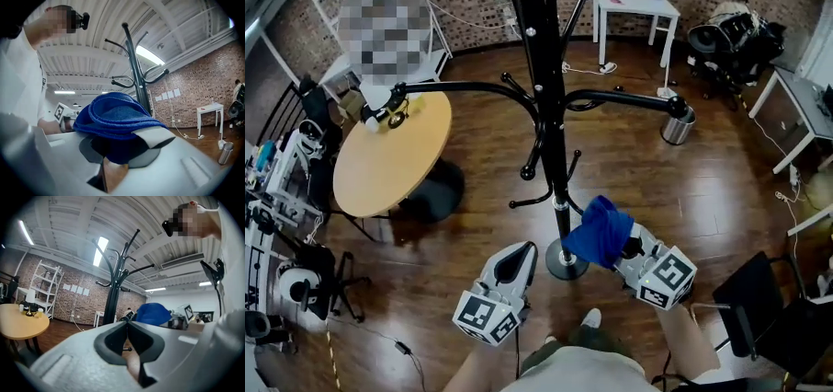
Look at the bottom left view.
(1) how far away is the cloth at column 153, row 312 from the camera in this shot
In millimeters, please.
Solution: The depth is 158 millimeters.
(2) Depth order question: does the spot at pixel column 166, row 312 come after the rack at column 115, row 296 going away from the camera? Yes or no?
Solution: no
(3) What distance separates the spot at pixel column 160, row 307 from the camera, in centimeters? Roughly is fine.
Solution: About 16 centimeters from the camera.
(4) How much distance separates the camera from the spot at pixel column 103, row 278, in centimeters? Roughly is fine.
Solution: Depth: 264 centimeters.
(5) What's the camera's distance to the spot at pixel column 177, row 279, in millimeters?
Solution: It's roughly 2332 millimeters from the lens.
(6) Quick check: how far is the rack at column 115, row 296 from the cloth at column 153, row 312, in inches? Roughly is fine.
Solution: My estimate is 7 inches.
